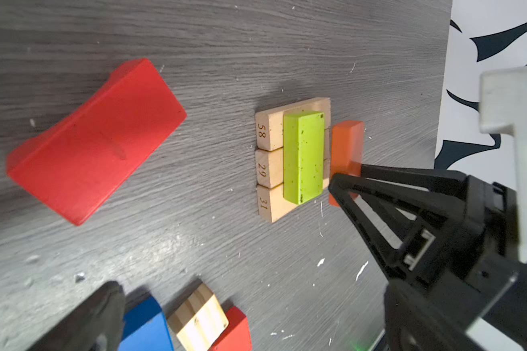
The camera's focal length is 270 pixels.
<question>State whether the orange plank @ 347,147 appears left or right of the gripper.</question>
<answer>right</answer>
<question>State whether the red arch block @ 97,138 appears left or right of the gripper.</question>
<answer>left</answer>
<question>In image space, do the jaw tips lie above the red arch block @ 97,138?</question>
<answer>no</answer>
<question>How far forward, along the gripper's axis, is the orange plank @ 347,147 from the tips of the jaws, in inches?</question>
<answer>4.1 in</answer>
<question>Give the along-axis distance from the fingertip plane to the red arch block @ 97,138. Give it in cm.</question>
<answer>3.0 cm</answer>
